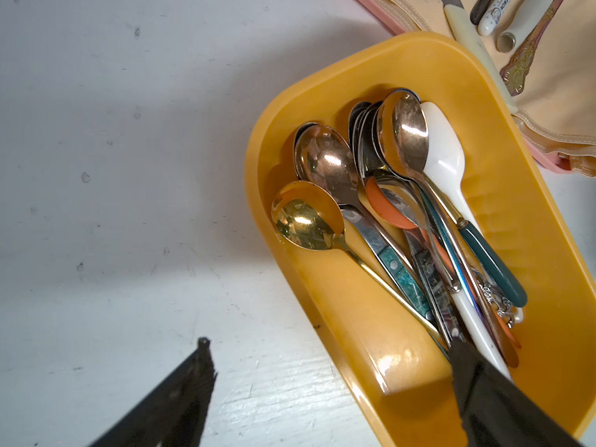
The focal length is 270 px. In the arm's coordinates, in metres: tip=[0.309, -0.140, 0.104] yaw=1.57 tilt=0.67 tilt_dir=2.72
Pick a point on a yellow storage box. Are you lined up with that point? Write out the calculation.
Yellow storage box: pixel (537, 227)
Spot straight below the gripper: (313, 331)
Gap right in the image ≈ 0.159 m
Gap up in the image ≈ 0.046 m
Image right, in the arm's axes = (cos(yaw), sin(yaw)) = (cos(1.57), sin(1.57)) = (0.001, 1.000)
Image up, in the arm's axes = (-sin(yaw), cos(yaw)) = (-1.000, 0.001)
Move = gap right · image right + gap up · image up = 0.159 · (0.001, 1.000) + 0.046 · (-1.000, 0.001) = (-0.046, 0.159) m
Target = tip + move = (0.309, -0.140) + (-0.046, 0.159) = (0.263, 0.019) m
Length of the move = √((-0.046)² + 0.159²) = 0.166 m
Lined up (within 0.02 m)? 0.166 ≥ 0.02, so no
